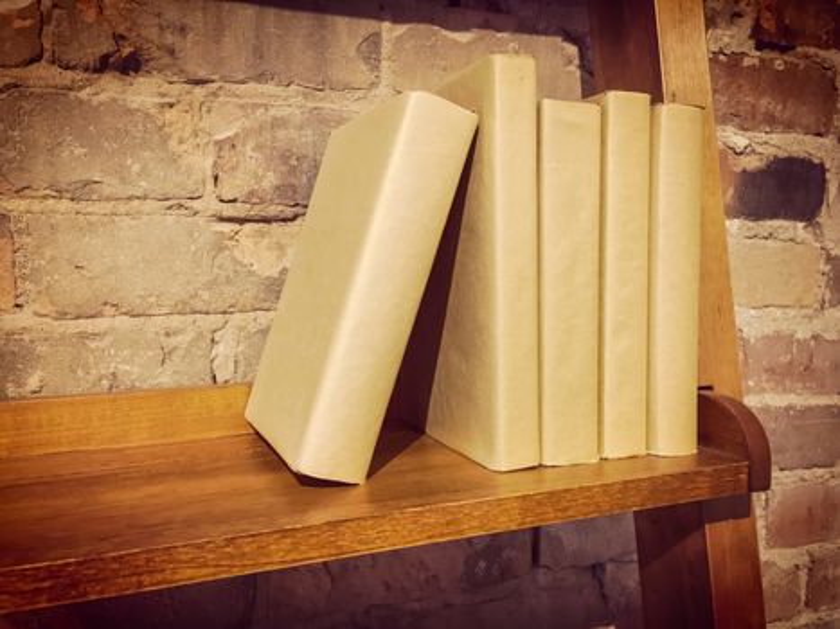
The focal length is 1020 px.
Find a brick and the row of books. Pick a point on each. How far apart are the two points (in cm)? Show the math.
Brick: pixel (157, 277), depth ~ 72.7 cm
Row of books: pixel (491, 279), depth ~ 57.5 cm
Offset across the image ~ 22.9 cm
Depth offset = 72.7 - 57.5 = 15.2 cm
Total distance = sqrt(offset across the image**2 + depth offset**2) = sqrt(22.9**2 + 15.2**2) = 27.5 cm
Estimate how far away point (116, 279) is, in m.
0.72
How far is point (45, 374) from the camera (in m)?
0.71
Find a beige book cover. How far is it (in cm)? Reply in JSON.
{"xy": [482, 284], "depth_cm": 58.2}
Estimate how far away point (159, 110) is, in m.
0.72
